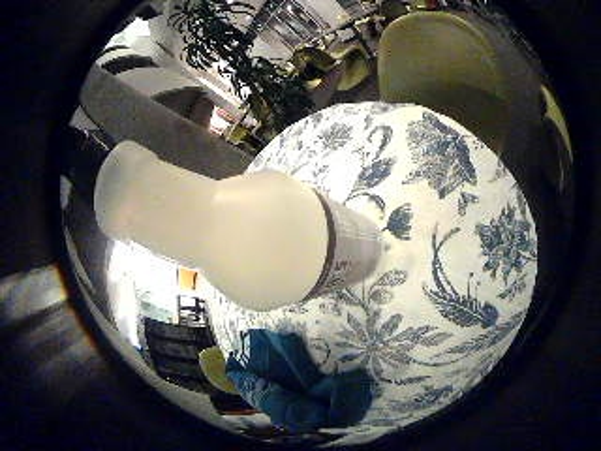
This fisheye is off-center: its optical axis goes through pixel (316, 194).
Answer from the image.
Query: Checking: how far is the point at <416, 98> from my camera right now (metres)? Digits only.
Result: 0.356
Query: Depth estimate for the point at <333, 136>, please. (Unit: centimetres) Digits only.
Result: 26.7
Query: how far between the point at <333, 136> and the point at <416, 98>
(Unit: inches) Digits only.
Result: 14.4
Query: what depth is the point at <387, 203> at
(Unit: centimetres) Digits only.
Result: 15.9
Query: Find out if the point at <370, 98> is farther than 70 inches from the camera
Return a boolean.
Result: false
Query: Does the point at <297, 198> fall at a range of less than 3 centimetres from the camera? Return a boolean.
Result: false
